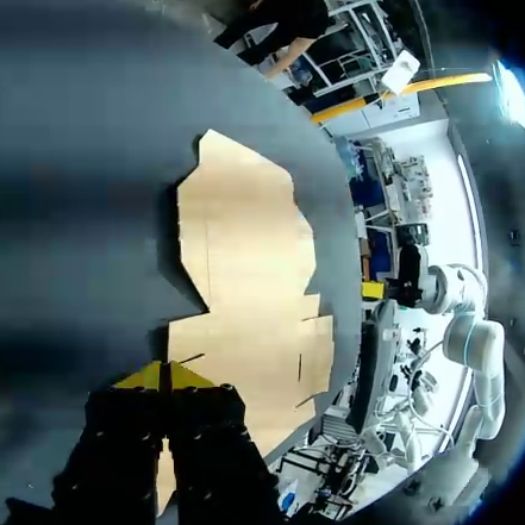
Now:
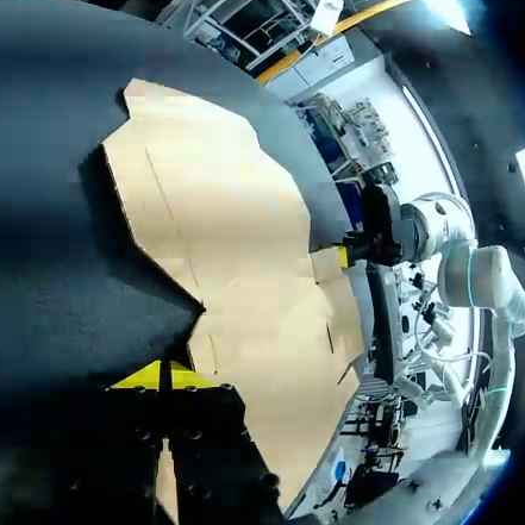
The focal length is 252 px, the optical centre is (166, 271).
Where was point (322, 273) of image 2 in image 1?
[310, 313]
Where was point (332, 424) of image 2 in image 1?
[282, 437]
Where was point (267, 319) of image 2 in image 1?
[251, 334]
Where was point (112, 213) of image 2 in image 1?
[172, 239]
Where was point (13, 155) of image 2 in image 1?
[116, 181]
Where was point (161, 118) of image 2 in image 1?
[221, 167]
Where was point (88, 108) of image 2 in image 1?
[171, 151]
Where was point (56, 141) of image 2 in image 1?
[146, 176]
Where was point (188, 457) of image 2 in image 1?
on the gripper
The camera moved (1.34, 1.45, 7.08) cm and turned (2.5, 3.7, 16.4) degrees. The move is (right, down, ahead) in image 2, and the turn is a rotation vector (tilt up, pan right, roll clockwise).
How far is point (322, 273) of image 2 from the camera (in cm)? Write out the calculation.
In image 1: (310, 313)
Lens distortion: too large to triangulate
Estimated depth ≈ 27.1 cm
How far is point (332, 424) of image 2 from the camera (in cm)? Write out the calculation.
In image 1: (282, 437)
Lens distortion: too large to triangulate
Estimated depth ≈ 21.2 cm
